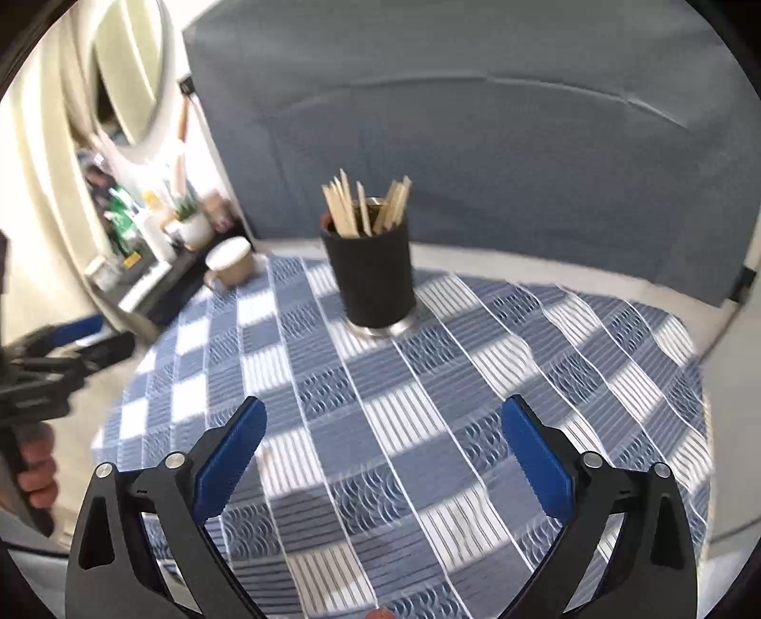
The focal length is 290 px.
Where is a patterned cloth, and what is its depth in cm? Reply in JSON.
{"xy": [384, 488], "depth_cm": 26.7}
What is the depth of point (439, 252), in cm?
53.1
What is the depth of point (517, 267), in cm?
46.7
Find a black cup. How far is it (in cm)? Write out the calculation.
Location: (371, 267)
Edge pixels: (335, 277), (411, 269)
Apparent size = sqrt((411 - 335)**2 + (277 - 269)**2) = 76 px
Actual size ~ 9.5 cm
Distance = focal length * actual size / apparent size = 290 * 9.5 / 76 = 36.2 cm
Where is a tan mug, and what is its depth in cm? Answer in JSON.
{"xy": [231, 263], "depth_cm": 51.2}
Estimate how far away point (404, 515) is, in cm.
24.4
